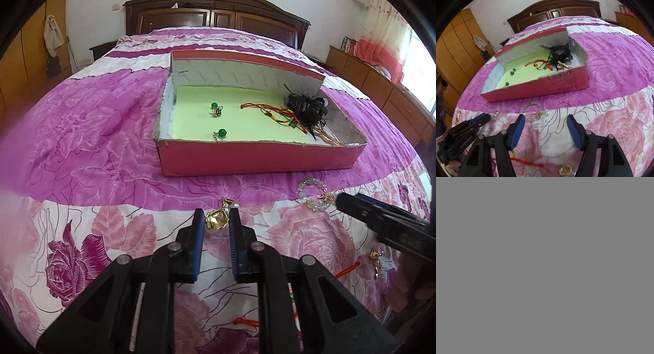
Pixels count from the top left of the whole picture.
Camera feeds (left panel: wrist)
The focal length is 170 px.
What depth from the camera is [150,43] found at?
2.433ft

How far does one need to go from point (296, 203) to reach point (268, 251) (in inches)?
4.06

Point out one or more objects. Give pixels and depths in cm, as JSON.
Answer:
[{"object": "black hairpiece", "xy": [307, 109], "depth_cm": 23.2}, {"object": "red box", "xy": [259, 160], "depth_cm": 15.1}]

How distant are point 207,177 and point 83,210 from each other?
12.8 cm

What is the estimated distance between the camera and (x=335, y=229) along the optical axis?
138mm

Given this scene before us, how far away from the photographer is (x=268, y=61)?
209mm

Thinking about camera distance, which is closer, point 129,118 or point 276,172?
point 276,172

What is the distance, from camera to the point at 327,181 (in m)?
0.18

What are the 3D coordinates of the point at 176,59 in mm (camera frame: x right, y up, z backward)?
(-56, 164, -194)

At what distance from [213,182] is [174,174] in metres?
0.04

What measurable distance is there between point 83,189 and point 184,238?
0.13 meters

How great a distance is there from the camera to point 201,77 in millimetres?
228

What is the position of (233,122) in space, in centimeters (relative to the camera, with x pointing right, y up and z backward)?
(2.5, 7.2, -22.4)

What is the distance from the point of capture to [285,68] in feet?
0.71

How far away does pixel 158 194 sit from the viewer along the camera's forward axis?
0.473 ft

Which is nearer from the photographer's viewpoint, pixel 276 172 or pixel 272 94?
pixel 276 172

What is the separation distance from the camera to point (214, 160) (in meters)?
0.14

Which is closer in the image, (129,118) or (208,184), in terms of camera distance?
(208,184)
